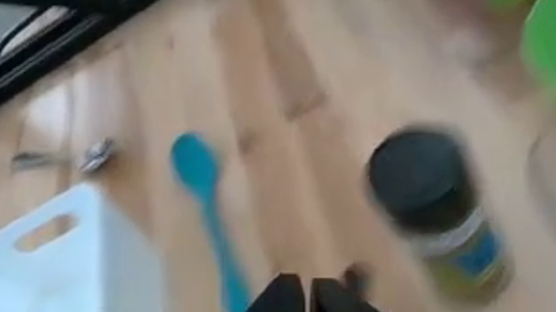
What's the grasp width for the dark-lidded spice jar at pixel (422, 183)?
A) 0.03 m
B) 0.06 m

A

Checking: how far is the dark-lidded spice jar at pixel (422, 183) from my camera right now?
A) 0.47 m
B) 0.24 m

B

